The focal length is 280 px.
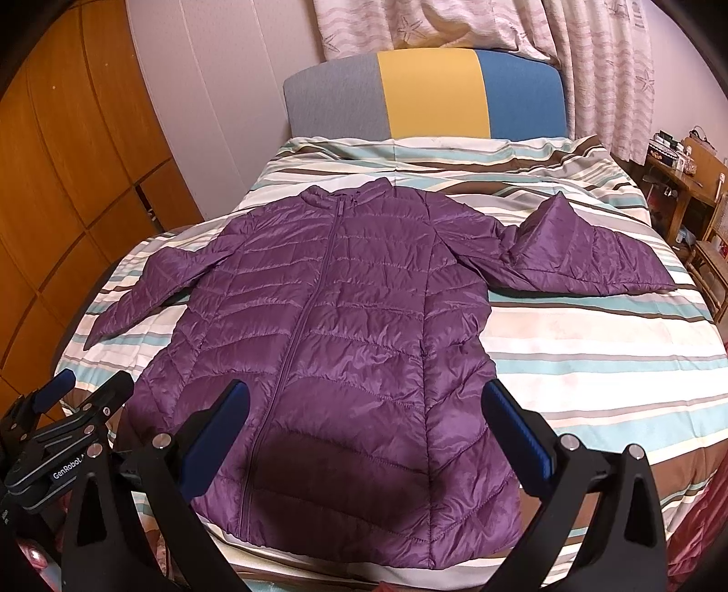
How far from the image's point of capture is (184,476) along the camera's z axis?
2.19 inches

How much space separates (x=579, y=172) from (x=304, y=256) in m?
0.961

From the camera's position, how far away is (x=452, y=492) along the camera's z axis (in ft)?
0.595

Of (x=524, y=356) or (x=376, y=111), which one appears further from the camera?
(x=376, y=111)

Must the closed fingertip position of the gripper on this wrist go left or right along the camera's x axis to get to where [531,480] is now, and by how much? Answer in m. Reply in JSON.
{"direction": "right", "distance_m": 0.050}

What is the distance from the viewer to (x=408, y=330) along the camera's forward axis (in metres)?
0.286

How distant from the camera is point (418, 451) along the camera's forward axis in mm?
211

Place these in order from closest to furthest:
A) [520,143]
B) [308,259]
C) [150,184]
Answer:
[308,259] → [520,143] → [150,184]

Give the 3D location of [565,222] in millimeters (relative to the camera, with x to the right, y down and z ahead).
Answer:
(294, -118, 317)

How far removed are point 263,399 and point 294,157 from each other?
2.835 ft

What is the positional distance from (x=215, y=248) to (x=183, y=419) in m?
0.350

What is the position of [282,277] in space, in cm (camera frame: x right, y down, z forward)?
(-12.0, -4.0, 40.3)

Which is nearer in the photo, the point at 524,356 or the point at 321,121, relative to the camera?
the point at 524,356

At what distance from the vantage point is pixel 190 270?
0.436m

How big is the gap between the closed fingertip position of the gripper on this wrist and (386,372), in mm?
140

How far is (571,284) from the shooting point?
12.08 inches

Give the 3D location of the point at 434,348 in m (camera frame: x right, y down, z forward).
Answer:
(0.070, 0.044, 0.269)

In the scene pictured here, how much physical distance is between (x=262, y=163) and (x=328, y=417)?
154.7cm

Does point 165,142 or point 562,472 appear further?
point 165,142

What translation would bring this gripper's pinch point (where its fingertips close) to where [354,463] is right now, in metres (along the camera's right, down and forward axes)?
(-0.009, 0.096, 0.078)

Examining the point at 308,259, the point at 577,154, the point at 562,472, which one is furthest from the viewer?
the point at 577,154

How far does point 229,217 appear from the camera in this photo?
624mm

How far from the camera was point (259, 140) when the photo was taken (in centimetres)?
125.9

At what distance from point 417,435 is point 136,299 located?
599 mm

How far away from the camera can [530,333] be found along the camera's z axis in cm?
29.3

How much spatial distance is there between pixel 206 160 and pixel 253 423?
1.716 metres

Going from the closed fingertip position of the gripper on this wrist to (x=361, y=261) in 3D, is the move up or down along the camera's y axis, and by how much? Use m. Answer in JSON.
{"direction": "up", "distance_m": 0.098}
